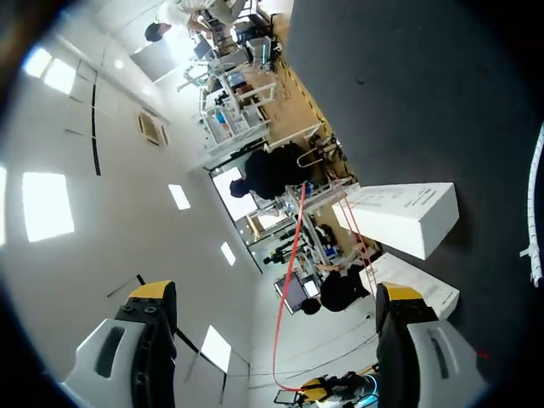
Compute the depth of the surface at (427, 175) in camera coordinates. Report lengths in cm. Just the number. 21.4
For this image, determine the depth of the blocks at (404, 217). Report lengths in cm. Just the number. 18.6
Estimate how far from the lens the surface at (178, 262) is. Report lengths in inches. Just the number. 95.4
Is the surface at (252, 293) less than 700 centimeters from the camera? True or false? true
